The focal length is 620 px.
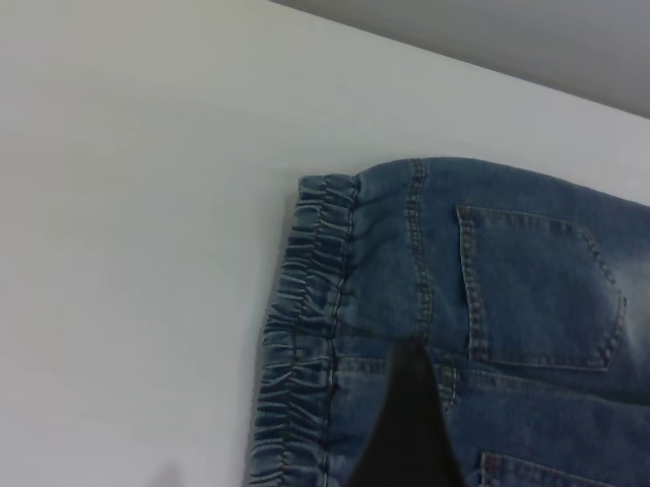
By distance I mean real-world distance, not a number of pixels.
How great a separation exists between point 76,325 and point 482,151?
336mm

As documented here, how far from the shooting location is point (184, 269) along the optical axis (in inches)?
15.45

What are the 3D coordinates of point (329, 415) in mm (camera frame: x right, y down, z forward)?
(-1, 95, 356)

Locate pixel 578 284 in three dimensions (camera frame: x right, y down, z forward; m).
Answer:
(0.183, 0.026, 0.464)

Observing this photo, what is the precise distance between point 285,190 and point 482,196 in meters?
0.149

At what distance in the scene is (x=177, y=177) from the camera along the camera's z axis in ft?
1.375

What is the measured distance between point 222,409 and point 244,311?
0.061 meters

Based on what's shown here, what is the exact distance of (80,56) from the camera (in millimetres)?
437

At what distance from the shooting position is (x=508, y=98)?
1.802 ft

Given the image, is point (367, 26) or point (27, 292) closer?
point (27, 292)

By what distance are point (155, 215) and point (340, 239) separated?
0.120m

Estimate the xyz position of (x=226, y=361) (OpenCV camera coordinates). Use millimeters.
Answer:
(-63, 67, 375)

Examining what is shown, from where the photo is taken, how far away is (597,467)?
39.3 centimetres

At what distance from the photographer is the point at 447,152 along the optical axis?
504mm

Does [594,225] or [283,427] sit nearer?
[283,427]

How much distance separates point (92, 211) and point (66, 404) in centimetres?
11.9

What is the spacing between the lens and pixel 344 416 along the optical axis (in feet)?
1.172

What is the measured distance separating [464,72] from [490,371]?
0.282m

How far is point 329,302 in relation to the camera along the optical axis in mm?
388

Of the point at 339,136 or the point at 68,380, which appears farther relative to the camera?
the point at 339,136

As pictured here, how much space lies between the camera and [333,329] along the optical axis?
38.1 centimetres
